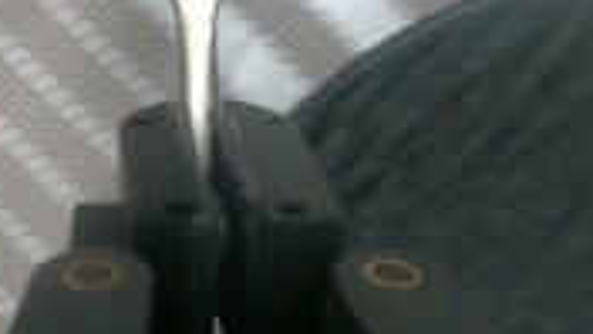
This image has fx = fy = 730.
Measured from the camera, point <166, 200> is 89 mm away.
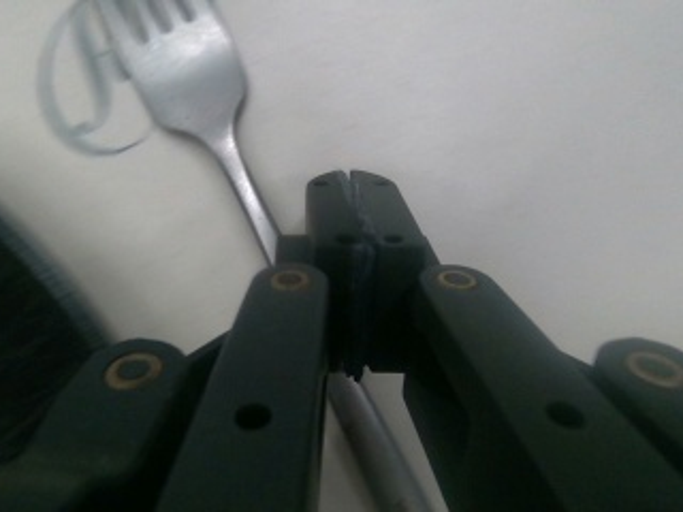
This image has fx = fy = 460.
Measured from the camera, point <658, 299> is 121 mm away.
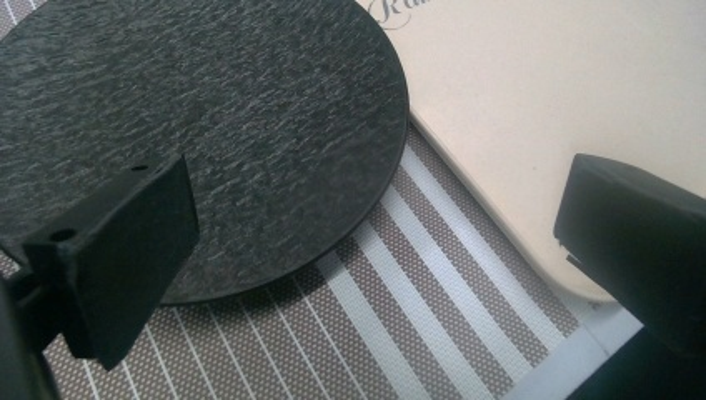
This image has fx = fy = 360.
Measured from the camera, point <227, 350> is 152 mm away.
